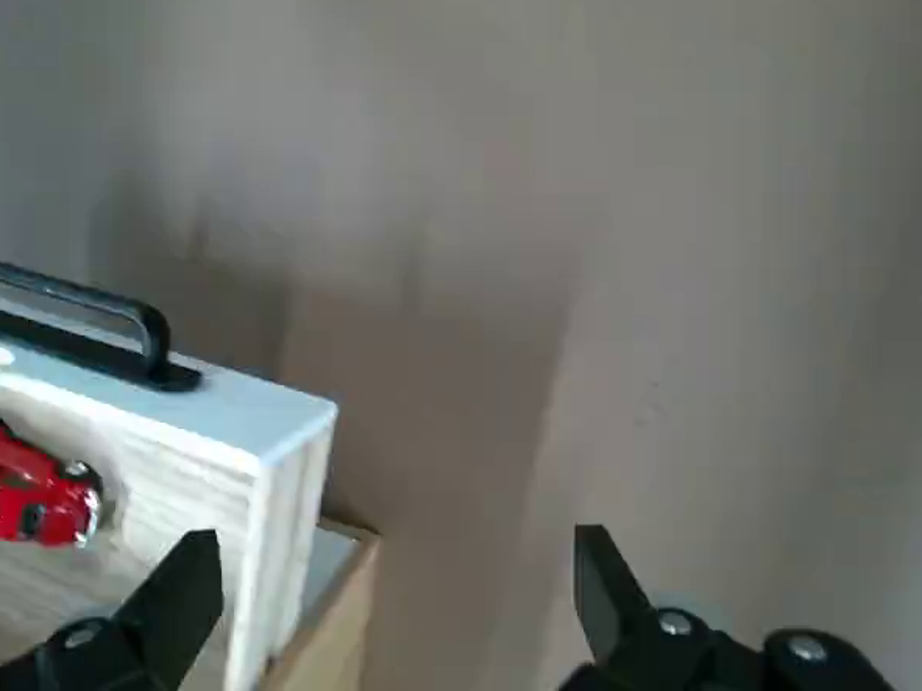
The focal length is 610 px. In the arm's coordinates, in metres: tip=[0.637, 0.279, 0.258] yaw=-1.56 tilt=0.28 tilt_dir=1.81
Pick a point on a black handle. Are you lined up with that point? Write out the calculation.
Black handle: pixel (147, 367)
Where the gripper would land: (530, 335)
Error right in the picture ≈ -0.167 m
Error up in the picture ≈ 0.007 m (measured in the arm's xy plane; from this camera angle, the point appears below the landing spot)
Picture right, in the arm's axes = (cos(yaw), sin(yaw)) = (cos(-1.56), sin(-1.56)) = (0.011, -1.000)
Picture up, in the arm's axes = (-sin(yaw), cos(yaw)) = (1.000, 0.011)
Move = error right * picture right + error up * picture up = -0.167 * (0.011, -1.000) + 0.007 * (1.000, 0.011) = (0.005, 0.167) m
Target = tip + move = (0.637, 0.279) + (0.005, 0.167) = (0.642, 0.446) m
Length of the move = sqrt(0.005^2 + 0.167^2) = 0.167 m
Lined up (within 0.02 m)? 0.167 >= 0.02, so no
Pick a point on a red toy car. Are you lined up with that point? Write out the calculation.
Red toy car: pixel (16, 492)
Where the gripper would land: (530, 335)
Error right in the picture ≈ -0.231 m
Error up in the picture ≈ -0.055 m
Picture right, in the arm's axes = (cos(yaw), sin(yaw)) = (cos(-1.56), sin(-1.56)) = (0.011, -1.000)
Picture up, in the arm's axes = (-sin(yaw), cos(yaw)) = (1.000, 0.011)
Move = error right * picture right + error up * picture up = -0.231 * (0.011, -1.000) + (-0.055) * (1.000, 0.011) = (-0.058, 0.230) m
Target = tip + move = (0.637, 0.279) + (-0.058, 0.230) = (0.579, 0.509) m
Length of the move = sqrt((-0.058)^2 + 0.230^2) = 0.237 m
Lined up (within 0.02 m)? 0.237 >= 0.02, so no
